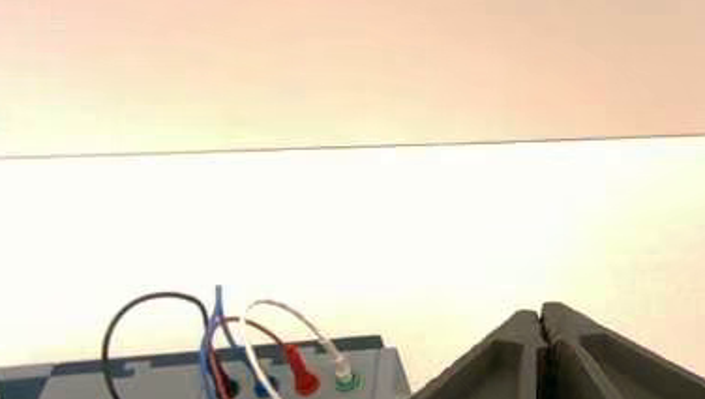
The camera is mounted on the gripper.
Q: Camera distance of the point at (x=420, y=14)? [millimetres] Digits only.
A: 639
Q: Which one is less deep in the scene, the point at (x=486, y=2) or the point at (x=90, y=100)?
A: point at (x=486, y=2)
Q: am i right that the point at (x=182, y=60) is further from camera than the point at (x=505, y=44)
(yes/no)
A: yes
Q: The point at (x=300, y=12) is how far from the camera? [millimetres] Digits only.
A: 667
